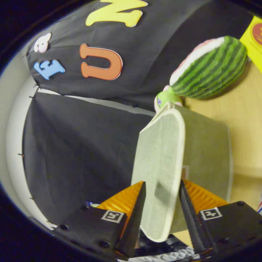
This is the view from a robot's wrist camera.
Prompt: Is it the case that the plush watermelon slice near x=211, y=69 is closer to the camera than point x=104, y=95?
Response: yes

Prompt: Who's farther from the camera here, point x=224, y=156 or point x=79, y=184?
Response: Probably point x=79, y=184.

Prompt: How far is point x=62, y=141 from where the picture was taken?
Response: Roughly 792 mm.

Prompt: Report the depth value at point x=61, y=126.
Response: 819 mm or so.

